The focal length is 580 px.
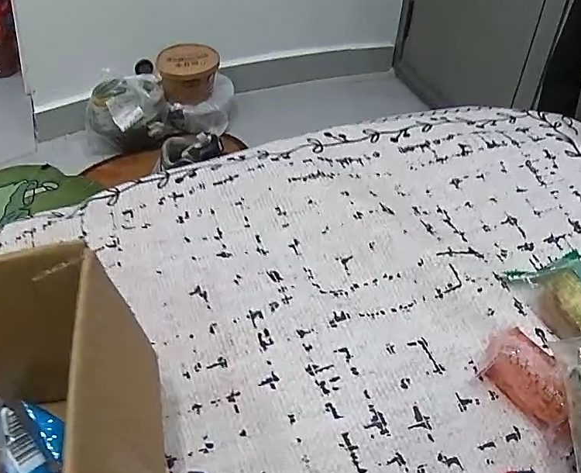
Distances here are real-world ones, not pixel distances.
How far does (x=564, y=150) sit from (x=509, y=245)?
0.11m

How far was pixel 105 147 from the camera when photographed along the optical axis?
120.4 cm

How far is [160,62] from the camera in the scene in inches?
45.82

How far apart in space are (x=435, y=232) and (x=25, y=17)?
3.662 ft

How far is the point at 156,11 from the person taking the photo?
120.2 cm

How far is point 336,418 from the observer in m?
0.26

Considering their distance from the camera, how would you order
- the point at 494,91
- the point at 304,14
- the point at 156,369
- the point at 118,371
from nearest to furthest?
the point at 118,371, the point at 156,369, the point at 494,91, the point at 304,14

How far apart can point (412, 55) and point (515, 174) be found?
45.21 inches

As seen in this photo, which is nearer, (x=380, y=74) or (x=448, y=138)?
(x=448, y=138)

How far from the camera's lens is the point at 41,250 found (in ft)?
0.66

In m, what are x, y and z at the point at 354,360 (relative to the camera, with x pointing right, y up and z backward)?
(0.031, -0.061, -0.277)

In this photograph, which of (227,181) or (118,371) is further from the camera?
(227,181)

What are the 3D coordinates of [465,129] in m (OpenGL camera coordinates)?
(0.126, 0.082, -0.408)

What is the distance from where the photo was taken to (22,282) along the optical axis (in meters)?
0.20

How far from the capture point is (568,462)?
0.772 ft

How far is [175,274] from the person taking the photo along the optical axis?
1.029ft

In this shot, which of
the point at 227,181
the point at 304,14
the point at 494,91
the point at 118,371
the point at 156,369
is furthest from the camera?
the point at 304,14

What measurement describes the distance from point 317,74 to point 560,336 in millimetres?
1253

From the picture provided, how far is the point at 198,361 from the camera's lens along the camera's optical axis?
0.922 feet

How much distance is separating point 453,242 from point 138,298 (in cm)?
18.2

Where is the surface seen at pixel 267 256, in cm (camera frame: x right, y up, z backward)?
(-1.3, -1.1, -32.9)

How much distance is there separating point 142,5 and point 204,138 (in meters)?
0.44

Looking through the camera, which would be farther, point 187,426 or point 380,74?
point 380,74
